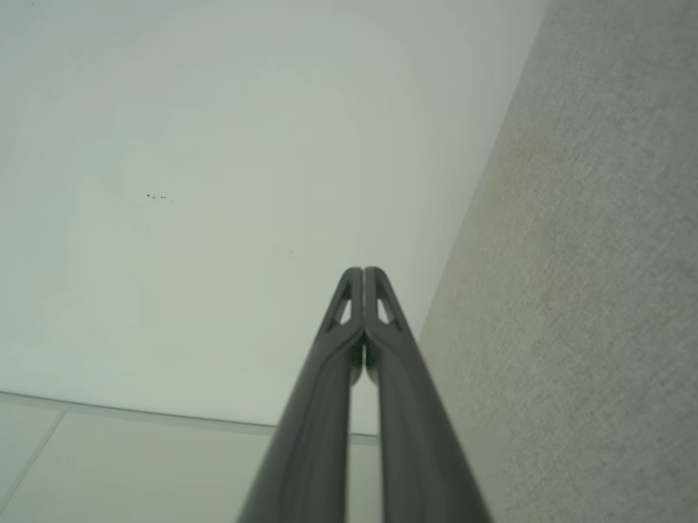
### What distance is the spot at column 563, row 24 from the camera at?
24.5 cm

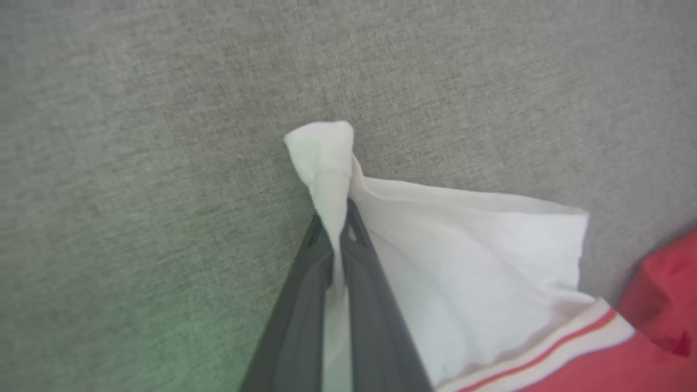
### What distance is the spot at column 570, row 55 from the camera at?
10.9 cm

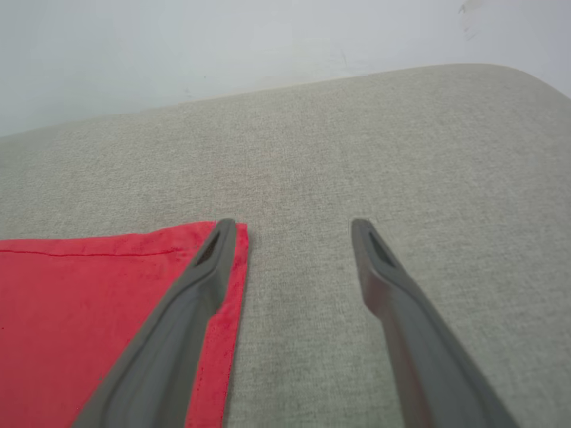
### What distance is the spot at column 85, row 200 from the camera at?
23.3 cm

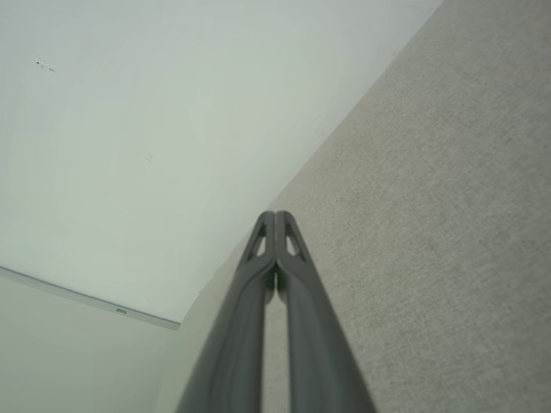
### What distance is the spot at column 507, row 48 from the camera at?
20.0 cm

